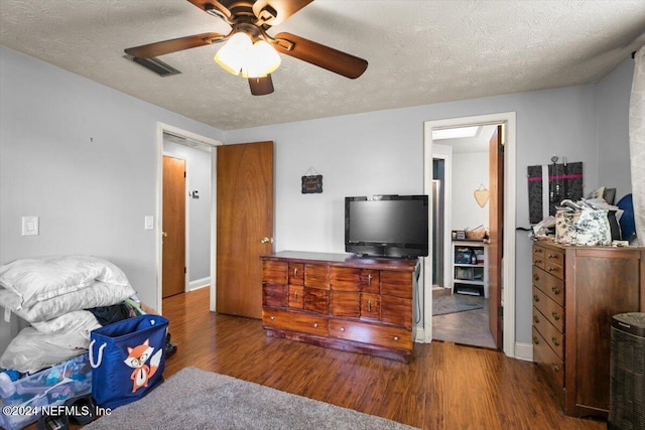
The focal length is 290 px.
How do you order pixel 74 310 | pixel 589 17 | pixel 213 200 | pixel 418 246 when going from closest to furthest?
1. pixel 589 17
2. pixel 74 310
3. pixel 418 246
4. pixel 213 200

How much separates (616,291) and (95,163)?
3.99m

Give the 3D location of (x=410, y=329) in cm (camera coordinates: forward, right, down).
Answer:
(251, 77, 100)

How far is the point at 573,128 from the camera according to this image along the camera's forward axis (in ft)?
8.34

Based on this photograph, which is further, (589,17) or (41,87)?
(41,87)

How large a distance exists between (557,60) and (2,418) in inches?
168

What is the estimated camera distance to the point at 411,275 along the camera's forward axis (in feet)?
8.24

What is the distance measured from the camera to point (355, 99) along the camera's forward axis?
282 centimetres

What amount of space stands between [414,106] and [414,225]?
126 cm

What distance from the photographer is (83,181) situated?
2.43 meters

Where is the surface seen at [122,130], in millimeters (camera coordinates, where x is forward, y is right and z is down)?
(2721, -1888, -799)

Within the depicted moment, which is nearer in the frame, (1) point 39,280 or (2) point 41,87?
(1) point 39,280

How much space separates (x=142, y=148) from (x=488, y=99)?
344 centimetres

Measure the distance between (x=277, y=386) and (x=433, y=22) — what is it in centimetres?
265

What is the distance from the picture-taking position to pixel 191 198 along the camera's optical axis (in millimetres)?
4992

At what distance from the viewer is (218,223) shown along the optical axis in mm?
3844

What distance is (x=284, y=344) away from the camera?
289 cm

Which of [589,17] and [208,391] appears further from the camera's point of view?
[208,391]

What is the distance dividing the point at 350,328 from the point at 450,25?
2.47 m

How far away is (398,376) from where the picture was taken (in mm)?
2344

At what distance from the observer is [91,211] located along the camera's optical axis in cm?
248

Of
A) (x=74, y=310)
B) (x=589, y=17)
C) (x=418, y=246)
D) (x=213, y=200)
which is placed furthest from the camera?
(x=213, y=200)

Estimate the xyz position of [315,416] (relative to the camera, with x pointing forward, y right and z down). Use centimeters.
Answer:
(184, -4, 129)
